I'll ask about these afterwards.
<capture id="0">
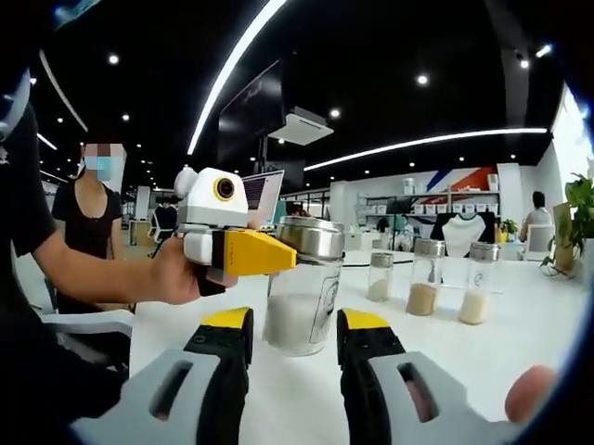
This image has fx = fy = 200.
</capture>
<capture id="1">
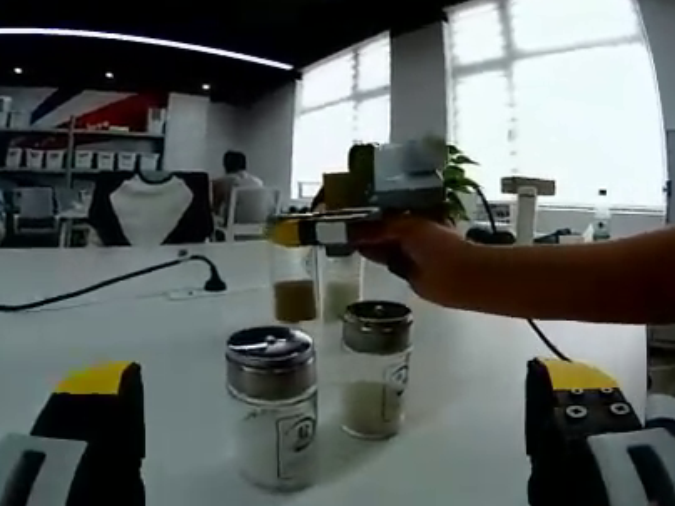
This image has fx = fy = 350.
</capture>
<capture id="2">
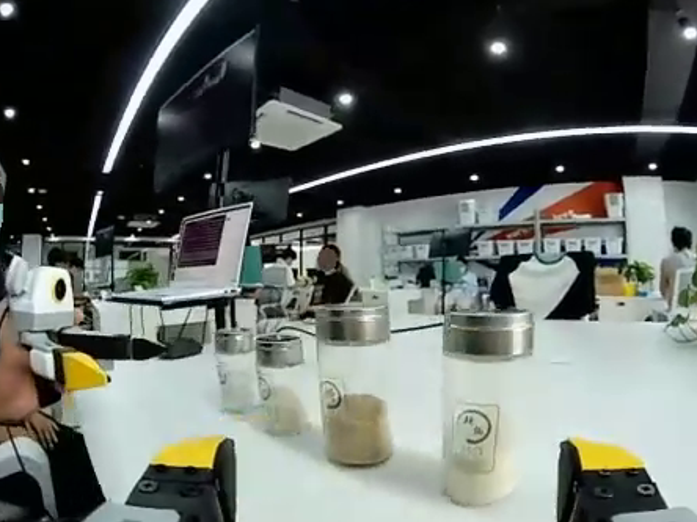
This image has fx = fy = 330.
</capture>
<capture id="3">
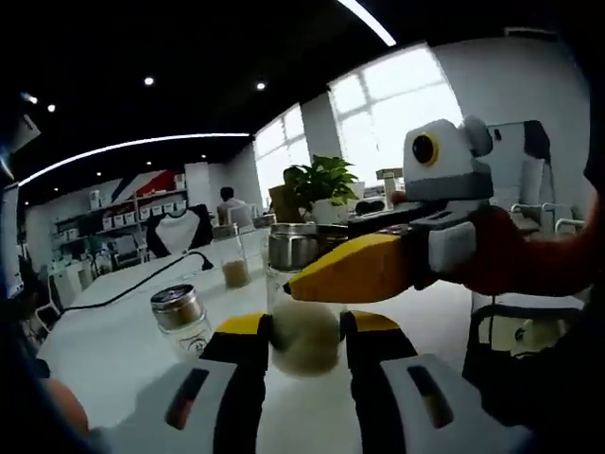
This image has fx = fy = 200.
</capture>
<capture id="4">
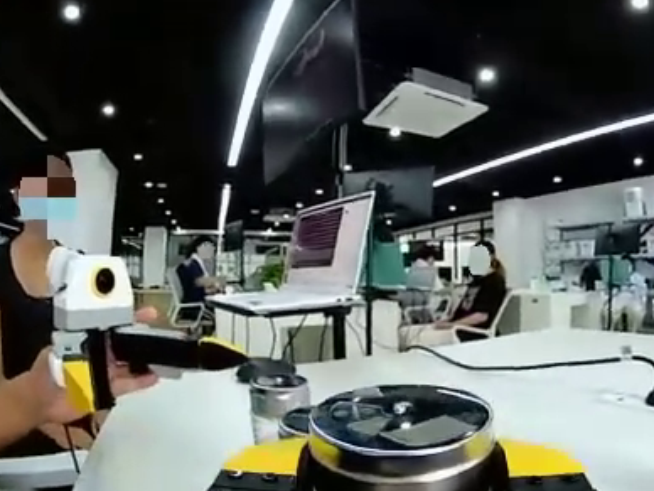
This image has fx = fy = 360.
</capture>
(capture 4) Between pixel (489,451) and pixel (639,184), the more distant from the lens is pixel (639,184).
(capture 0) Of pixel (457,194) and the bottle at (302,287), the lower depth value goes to the bottle at (302,287).
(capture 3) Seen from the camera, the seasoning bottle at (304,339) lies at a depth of 9 cm.
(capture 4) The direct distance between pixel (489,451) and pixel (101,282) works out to 31 cm.
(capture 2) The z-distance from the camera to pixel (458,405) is 16 cm.
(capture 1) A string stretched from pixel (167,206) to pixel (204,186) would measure 15 cm.
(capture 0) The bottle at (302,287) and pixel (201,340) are 6 cm apart.
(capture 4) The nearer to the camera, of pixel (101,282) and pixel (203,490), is pixel (203,490).
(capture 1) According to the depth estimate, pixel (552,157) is 205 cm from the camera.
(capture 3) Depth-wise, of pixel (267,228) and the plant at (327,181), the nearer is pixel (267,228).
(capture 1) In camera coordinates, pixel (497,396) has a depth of 25 cm.
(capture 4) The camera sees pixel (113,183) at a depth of 479 cm.
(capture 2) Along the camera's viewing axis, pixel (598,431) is 20 cm out.
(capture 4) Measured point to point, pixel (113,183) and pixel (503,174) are 592 cm apart.
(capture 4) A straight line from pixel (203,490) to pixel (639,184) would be 572 cm long.
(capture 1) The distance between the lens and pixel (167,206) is 112 cm.
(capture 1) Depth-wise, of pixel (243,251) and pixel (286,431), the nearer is pixel (286,431).
